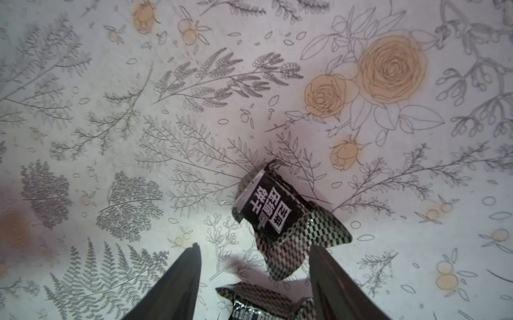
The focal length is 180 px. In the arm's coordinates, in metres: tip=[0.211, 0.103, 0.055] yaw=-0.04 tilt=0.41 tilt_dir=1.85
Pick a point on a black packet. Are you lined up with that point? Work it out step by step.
Black packet: at (259, 303)
Going straight down, the gripper lands at: (258, 235)
Error right in the image ≈ 0.000 m
Error up in the image ≈ -0.049 m
Image right, in the arm's axes = (cos(yaw), sin(yaw)) = (cos(-0.04), sin(-0.04)) = (0.999, -0.040)
Image up, in the arm's axes = (-sin(yaw), cos(yaw)) = (0.040, 0.999)
Move = error right × image right + error up × image up = 0.000 × (0.999, -0.040) + (-0.049) × (0.040, 0.999) = (-0.002, -0.049) m
Target = tip + move = (0.211, 0.103) + (-0.002, -0.049) = (0.209, 0.054) m
Length of the move = √((-0.002)² + (-0.049)²) = 0.049 m
Lined up (within 0.02 m)? 0.049 ≥ 0.02, so no
